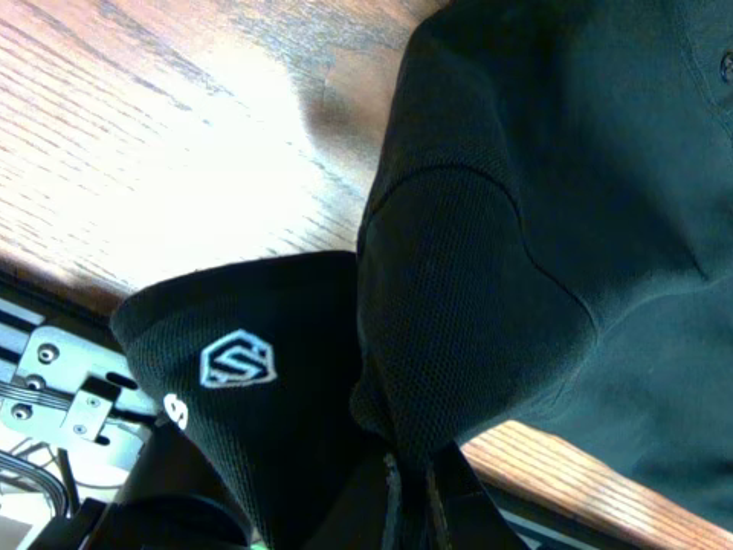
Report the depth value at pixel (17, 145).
Somewhere near 239 millimetres.
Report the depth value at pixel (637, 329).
Somewhere near 266 millimetres.
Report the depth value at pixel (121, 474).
Somewhere near 248 millimetres.
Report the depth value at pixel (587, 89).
Somewhere near 218 millimetres.
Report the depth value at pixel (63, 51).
Somewhere near 223 millimetres.
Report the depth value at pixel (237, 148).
Somewhere near 240 millimetres.
